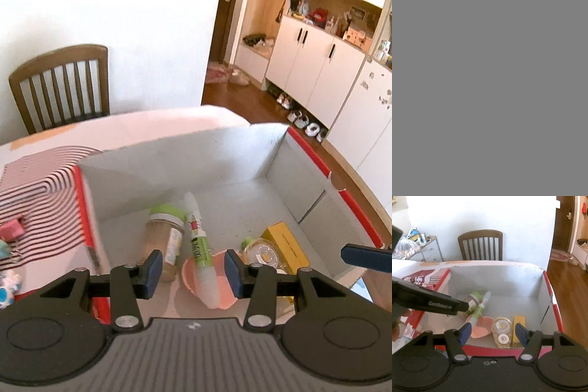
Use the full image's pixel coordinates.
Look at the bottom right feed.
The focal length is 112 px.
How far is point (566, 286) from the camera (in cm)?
146.8
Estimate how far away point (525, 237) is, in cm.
95.8
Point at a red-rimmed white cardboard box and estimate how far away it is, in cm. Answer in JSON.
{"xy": [496, 277], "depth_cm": 31.2}
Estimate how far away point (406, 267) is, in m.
0.607
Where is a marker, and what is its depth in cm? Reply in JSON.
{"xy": [479, 310], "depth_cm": 27.7}
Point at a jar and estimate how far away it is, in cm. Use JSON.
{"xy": [472, 300], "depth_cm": 29.7}
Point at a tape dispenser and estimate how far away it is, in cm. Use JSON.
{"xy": [502, 330], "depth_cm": 24.2}
